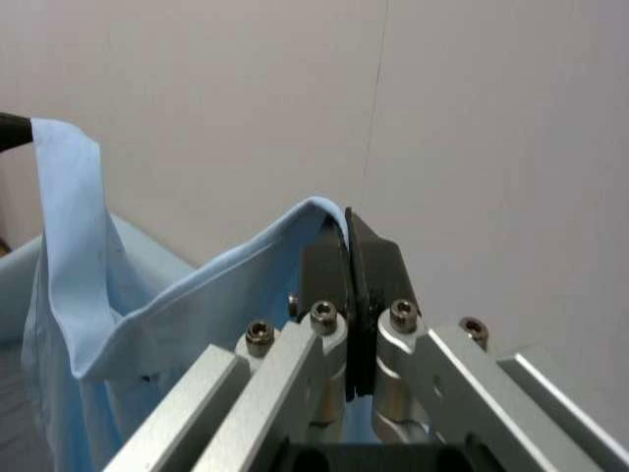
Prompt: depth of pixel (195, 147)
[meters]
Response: 1.106 m

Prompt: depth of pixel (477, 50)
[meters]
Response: 0.587 m

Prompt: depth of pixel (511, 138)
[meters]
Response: 0.574 m

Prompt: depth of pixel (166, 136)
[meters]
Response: 1.196 m

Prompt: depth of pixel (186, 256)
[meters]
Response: 1.227 m

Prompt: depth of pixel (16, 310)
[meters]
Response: 1.177 m

